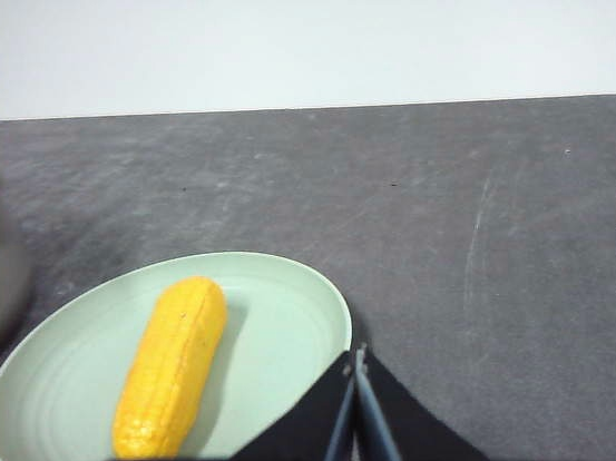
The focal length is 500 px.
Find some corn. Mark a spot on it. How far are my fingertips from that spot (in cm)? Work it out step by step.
Where the fingertips would meet: pixel (356, 362), depth ≈ 13.4 cm
Corn: pixel (174, 362), depth ≈ 26.0 cm
Ahead = object depth - fingertip depth = 26.0 - 13.4 = 12.6 cm
Right of the fingertips ≈ -9.4 cm
Down from the fingertips ≈ 2.4 cm
Straight-line distance = √(ahead² + right² + down²) = √(12.6² + (-9.4)² + 2.4²) = 15.9 cm
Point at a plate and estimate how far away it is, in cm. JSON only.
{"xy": [282, 323], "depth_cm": 33.2}
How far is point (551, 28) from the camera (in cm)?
67.7
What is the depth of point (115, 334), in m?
0.335
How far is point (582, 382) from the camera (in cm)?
27.8
